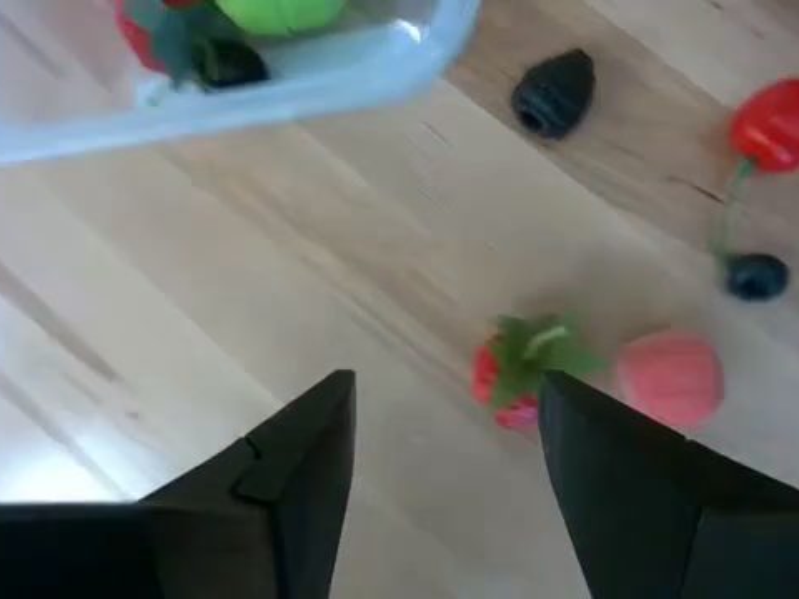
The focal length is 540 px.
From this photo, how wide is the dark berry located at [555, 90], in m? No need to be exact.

Somewhere near 0.02 metres.

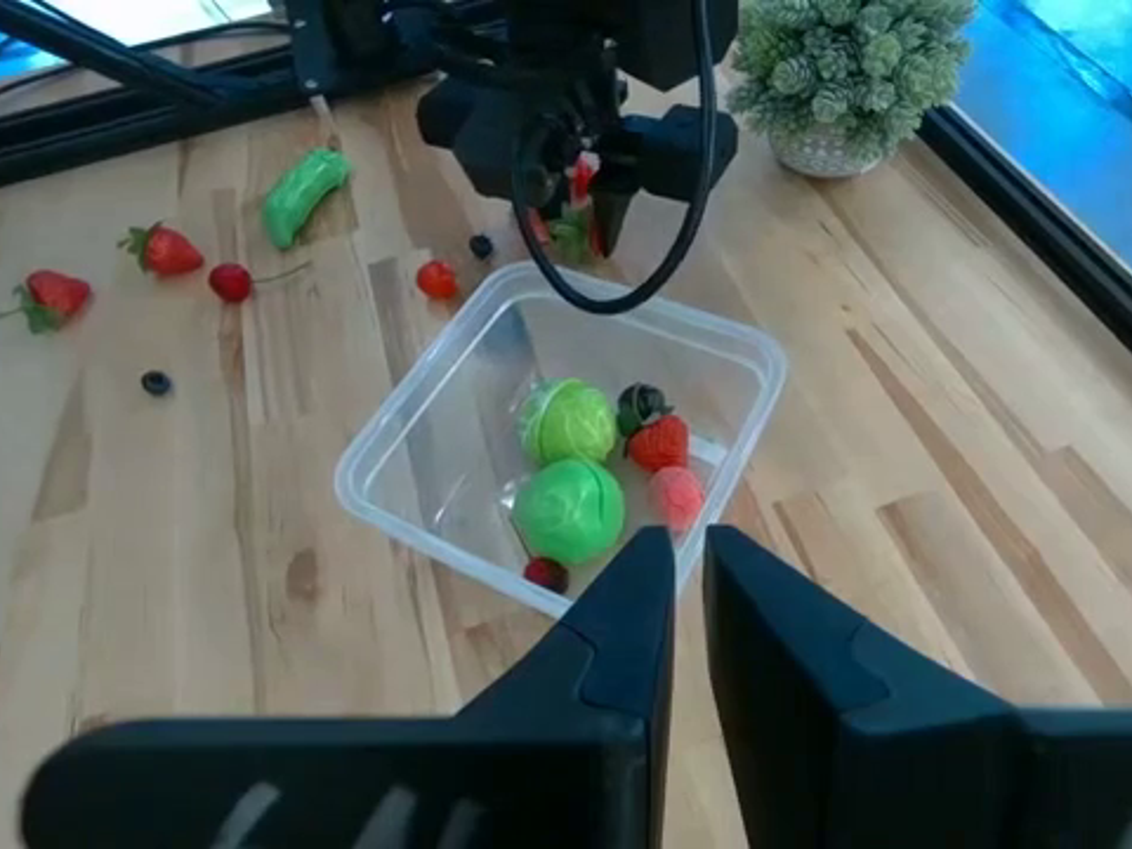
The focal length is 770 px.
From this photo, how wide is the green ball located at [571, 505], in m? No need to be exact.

Somewhere near 0.05 metres.

